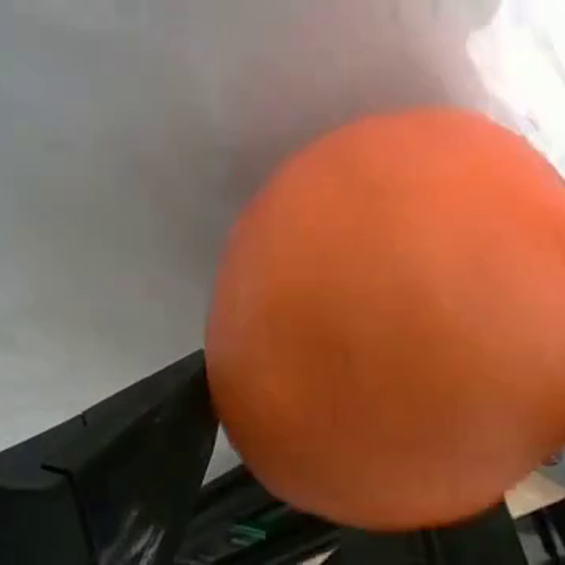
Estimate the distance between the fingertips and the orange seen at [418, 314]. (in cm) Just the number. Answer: 4.8
